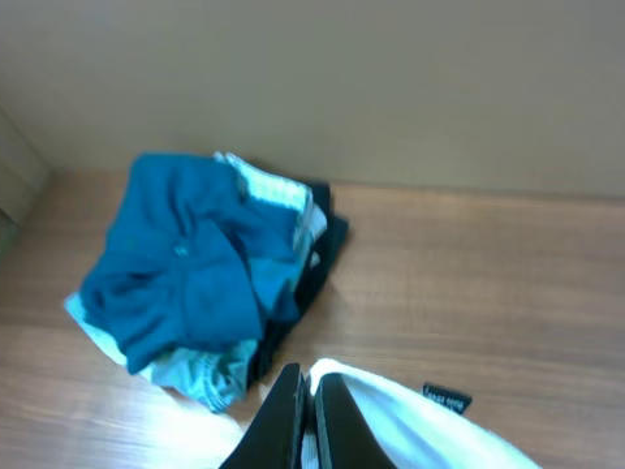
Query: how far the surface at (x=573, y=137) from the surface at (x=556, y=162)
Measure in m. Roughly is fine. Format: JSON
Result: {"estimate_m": 0.04}
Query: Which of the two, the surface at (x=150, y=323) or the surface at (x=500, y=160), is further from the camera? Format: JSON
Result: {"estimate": "surface at (x=500, y=160)"}
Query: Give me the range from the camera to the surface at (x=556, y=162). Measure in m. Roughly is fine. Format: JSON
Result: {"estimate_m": 0.52}
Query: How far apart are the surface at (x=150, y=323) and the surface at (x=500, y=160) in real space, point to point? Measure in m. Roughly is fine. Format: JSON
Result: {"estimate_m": 0.46}
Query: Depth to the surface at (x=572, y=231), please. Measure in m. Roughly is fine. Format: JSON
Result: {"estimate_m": 0.54}
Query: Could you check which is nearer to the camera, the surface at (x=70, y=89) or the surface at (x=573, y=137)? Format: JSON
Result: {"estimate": "surface at (x=573, y=137)"}
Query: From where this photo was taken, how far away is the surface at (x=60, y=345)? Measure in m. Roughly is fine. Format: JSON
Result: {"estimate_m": 0.54}
